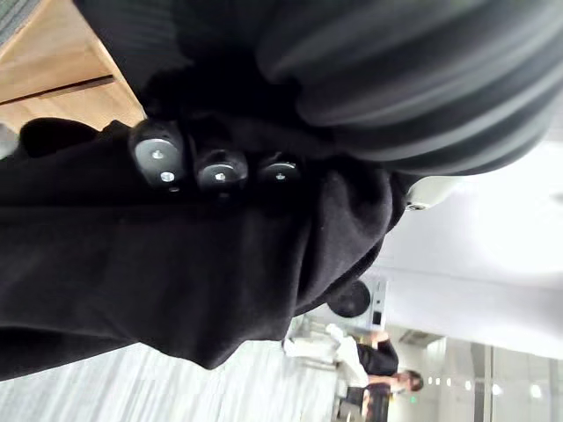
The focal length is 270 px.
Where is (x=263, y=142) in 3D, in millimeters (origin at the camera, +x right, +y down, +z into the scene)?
(-8, -22, 77)

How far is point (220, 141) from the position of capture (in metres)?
0.08

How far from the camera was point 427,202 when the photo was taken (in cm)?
8.6

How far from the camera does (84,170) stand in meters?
0.09

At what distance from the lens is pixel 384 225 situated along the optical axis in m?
0.08

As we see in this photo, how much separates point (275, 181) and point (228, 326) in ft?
0.14

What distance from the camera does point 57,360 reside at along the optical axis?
0.326 ft

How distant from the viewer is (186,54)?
0.218ft

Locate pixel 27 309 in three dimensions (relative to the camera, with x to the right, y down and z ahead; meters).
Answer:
(-0.077, 0.026, 0.078)

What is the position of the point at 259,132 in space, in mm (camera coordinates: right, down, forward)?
(-9, -25, 76)

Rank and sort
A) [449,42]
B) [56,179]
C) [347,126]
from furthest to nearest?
[56,179] → [347,126] → [449,42]

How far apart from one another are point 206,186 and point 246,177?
12mm

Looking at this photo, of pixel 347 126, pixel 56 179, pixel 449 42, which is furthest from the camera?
pixel 56 179

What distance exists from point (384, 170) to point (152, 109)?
69 mm

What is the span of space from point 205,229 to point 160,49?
47 mm

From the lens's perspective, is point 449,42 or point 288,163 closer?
point 449,42

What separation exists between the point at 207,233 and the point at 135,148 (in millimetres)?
30

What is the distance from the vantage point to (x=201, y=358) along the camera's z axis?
0.07m

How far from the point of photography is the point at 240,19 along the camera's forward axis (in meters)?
0.06

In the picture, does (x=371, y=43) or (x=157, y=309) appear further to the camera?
(x=157, y=309)

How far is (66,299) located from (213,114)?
0.226 ft

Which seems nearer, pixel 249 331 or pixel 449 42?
pixel 449 42

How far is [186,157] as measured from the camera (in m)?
0.08
